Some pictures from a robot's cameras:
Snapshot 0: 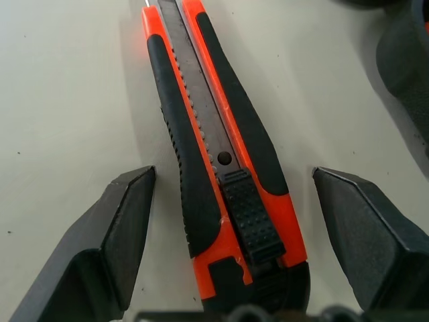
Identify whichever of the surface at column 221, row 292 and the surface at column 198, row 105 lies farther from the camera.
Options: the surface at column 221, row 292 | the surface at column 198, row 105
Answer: the surface at column 198, row 105
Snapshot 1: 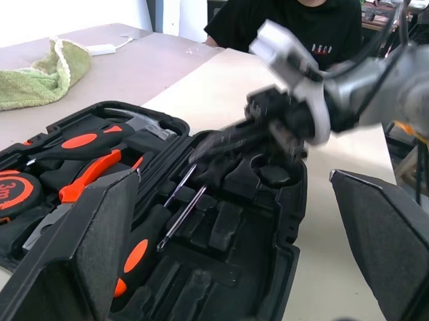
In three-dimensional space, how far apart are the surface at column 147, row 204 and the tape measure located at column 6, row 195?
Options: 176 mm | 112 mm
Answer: 112 mm
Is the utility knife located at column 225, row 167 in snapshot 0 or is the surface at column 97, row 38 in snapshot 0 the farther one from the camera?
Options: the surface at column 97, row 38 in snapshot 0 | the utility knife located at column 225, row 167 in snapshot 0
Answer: the surface at column 97, row 38 in snapshot 0
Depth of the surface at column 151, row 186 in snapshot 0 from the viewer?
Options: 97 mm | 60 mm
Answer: 97 mm
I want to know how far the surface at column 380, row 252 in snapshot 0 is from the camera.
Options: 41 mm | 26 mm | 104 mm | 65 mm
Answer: 65 mm
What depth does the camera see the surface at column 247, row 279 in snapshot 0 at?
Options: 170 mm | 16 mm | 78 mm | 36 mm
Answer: 78 mm
